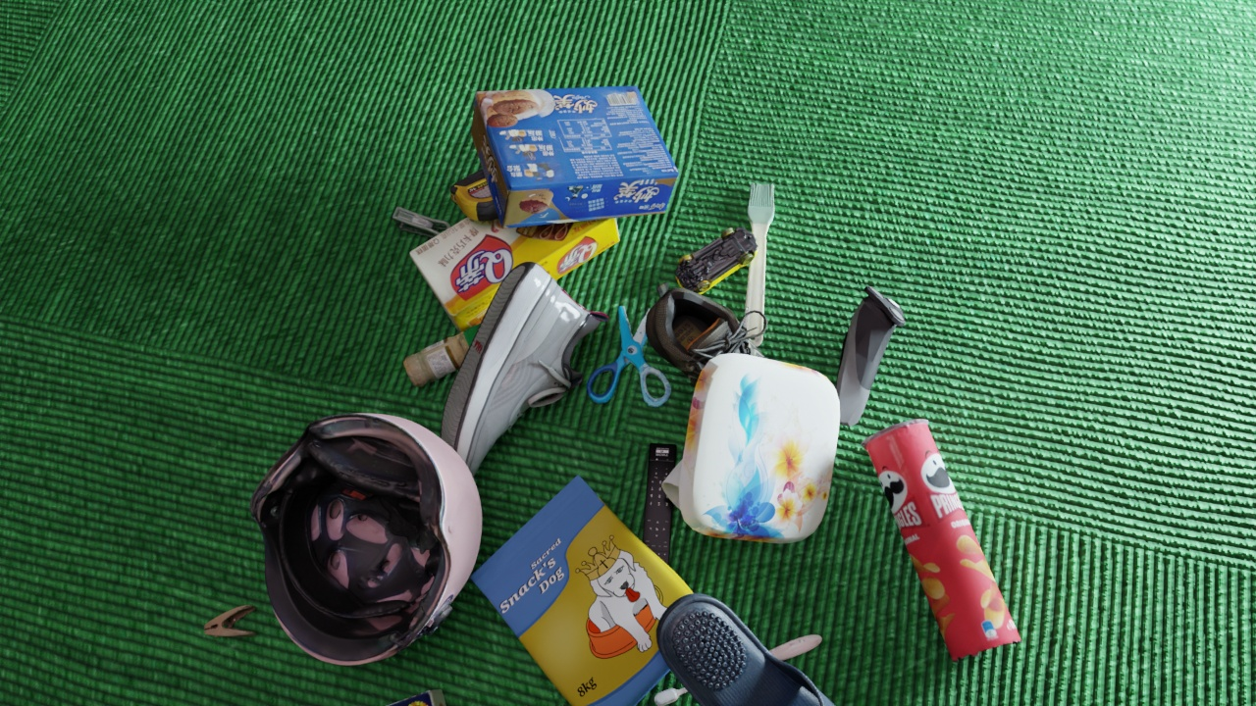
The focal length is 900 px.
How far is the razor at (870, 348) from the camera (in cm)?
99.9
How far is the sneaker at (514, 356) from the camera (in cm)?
101.5
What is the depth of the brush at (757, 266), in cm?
107.9
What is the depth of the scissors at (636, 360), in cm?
105.0
